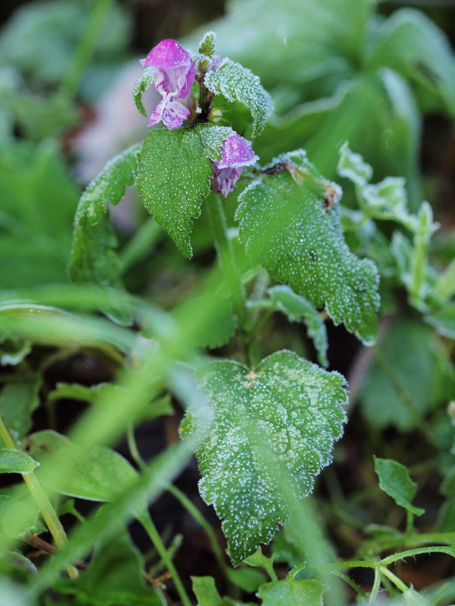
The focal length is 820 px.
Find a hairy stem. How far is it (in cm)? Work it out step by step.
Pixel: (227, 259)
Edges: (212, 193), (246, 329)
Apparent size = √((246 - 212)² + (329 - 193)²) = 140 px
Real size ≈ 3.4 cm
Distance from the camera = focal length × real size / apparent size = 820 × 3.4 / 140 = 19.9 cm
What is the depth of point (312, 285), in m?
0.184
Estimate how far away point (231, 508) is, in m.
0.165
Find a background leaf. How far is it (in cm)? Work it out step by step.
Pixel: (308, 248)
Edges: (255, 181), (375, 337)
Apparent size = √((375 - 255)² + (337 - 181)²) = 197 px
Real size ≈ 4.5 cm
Distance from the camera = focal length × real size / apparent size = 820 × 4.5 / 197 = 18.7 cm
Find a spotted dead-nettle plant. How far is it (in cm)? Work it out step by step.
Pixel: (270, 247)
Edges: (175, 43), (288, 516)
Apparent size = √((288 - 175)² + (516 - 43)²) = 486 px
Real size ≈ 10.8 cm
Distance from the camera = focal length × real size / apparent size = 820 × 10.8 / 486 = 18.2 cm
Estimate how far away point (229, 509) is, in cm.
16.5
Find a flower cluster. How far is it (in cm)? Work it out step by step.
Pixel: (178, 110)
Edges: (154, 47), (236, 181)
Apparent size = √((236 - 154)² + (181 - 47)²) = 157 px
Real size ≈ 3.3 cm
Distance from the camera = focal length × real size / apparent size = 820 × 3.3 / 157 = 17.2 cm
